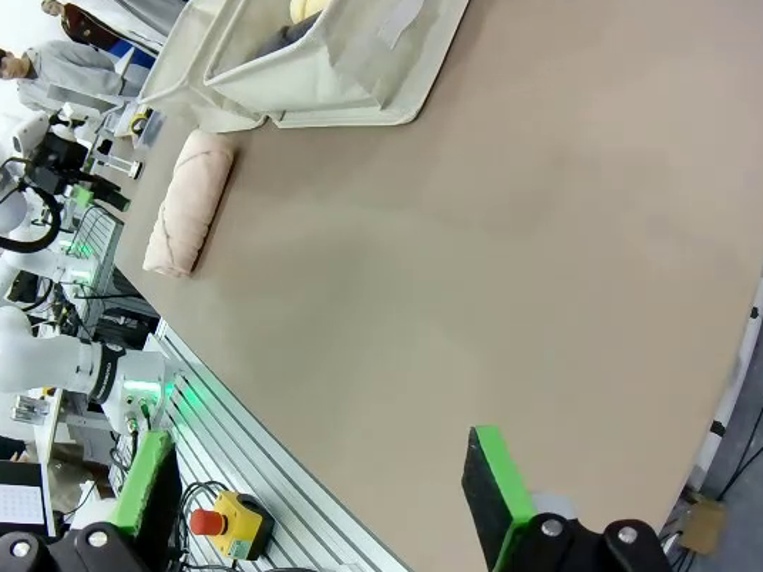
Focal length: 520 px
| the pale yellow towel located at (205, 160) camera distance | 0.686 m |
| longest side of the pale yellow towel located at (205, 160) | 0.208 m |
